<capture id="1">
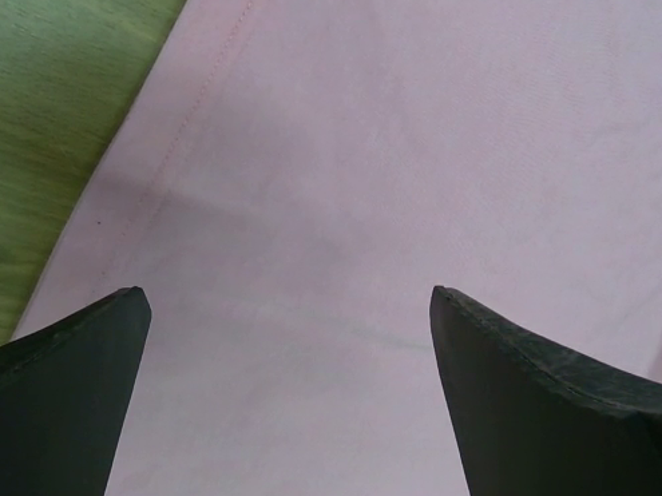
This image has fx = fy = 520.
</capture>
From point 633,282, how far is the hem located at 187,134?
27.6 centimeters
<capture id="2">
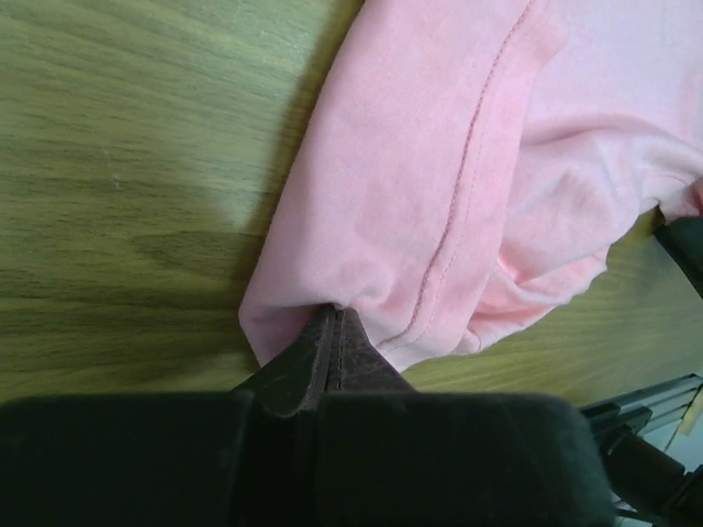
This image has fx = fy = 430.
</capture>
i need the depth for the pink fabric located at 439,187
14.6 centimeters
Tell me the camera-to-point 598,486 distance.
3.0 centimeters
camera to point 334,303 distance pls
13.9 centimeters
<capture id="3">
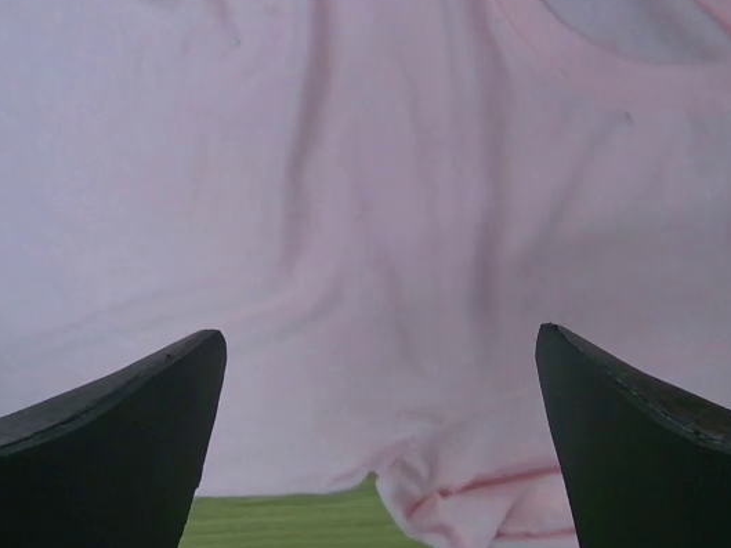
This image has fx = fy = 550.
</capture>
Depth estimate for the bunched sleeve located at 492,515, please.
27.4 centimeters
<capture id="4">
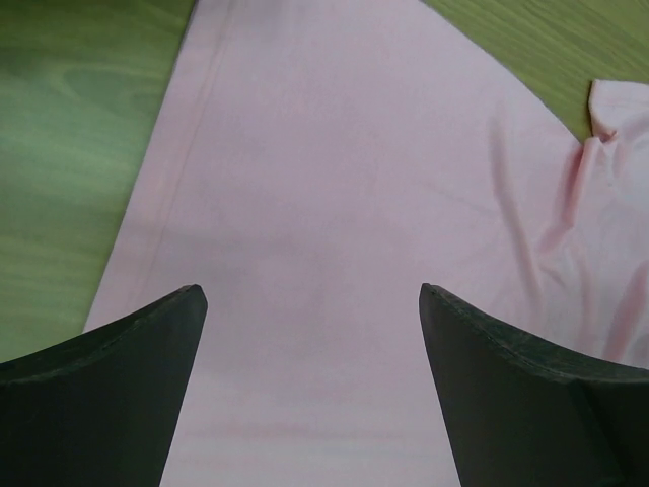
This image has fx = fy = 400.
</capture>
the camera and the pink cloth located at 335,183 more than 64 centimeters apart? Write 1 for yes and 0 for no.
0
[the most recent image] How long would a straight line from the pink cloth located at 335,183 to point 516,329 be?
19.3 centimeters
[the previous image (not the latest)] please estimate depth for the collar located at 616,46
21.6 centimeters
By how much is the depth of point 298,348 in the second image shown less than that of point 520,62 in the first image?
12.8 centimeters
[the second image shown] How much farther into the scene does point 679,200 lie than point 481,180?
12.5 centimeters
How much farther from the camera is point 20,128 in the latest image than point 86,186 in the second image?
10.5 centimeters
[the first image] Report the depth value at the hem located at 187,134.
17.6 centimeters
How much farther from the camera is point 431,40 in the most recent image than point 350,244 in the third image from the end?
15.3 centimeters
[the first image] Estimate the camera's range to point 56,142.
15.9 centimeters
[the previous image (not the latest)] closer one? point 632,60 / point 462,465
Point 632,60
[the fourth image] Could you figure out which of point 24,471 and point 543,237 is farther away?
Point 543,237
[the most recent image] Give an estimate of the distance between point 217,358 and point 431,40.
27.1 centimeters
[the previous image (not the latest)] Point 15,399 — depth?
41.1 centimeters
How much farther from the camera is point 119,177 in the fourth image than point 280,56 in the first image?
4.3 centimeters
